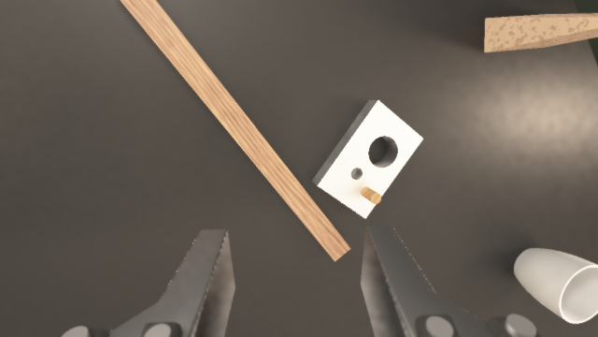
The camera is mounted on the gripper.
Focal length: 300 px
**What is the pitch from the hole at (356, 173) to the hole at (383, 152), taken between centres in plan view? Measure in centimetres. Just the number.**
2.8

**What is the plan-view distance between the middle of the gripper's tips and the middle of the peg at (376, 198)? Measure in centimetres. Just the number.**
9.0

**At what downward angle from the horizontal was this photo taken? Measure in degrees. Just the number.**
73

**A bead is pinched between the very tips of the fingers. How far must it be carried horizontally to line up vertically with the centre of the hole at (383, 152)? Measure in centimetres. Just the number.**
10.2

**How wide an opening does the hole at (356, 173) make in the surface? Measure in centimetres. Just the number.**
1.0

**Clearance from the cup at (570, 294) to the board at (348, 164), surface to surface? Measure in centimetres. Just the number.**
18.2

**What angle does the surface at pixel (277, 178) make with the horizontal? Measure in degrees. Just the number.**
0

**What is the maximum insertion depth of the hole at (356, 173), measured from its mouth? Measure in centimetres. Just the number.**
1.3

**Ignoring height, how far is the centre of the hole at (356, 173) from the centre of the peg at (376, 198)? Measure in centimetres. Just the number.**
1.8

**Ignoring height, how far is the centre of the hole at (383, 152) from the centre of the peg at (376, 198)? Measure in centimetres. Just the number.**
3.6

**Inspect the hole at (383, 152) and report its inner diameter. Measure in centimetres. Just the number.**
2.7

